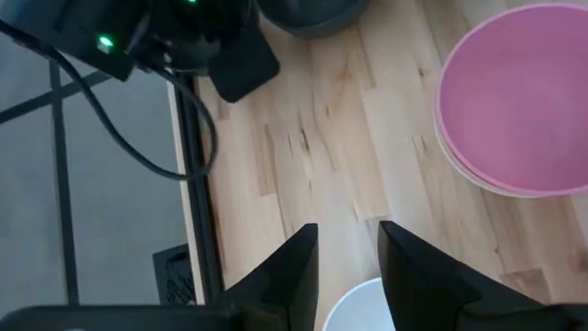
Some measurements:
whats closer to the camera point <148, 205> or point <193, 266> Point <193, 266>.
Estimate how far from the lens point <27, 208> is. Its depth is about 189.9 cm.
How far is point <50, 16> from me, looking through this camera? Approximately 22.4 cm.
